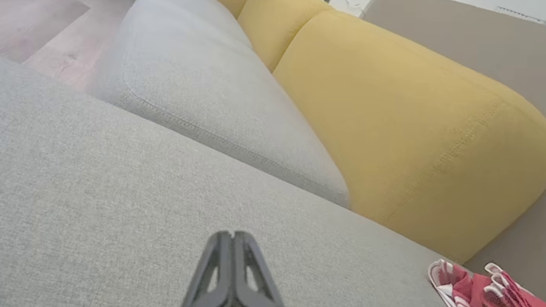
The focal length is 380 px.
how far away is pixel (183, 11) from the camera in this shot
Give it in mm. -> roughly 1278mm
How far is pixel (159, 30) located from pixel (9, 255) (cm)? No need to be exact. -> roughly 81cm
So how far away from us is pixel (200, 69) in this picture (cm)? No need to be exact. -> roughly 79cm
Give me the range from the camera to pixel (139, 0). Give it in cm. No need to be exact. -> roughly 130cm
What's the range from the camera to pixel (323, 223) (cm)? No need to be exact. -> roughly 47cm
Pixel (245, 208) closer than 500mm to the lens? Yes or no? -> yes
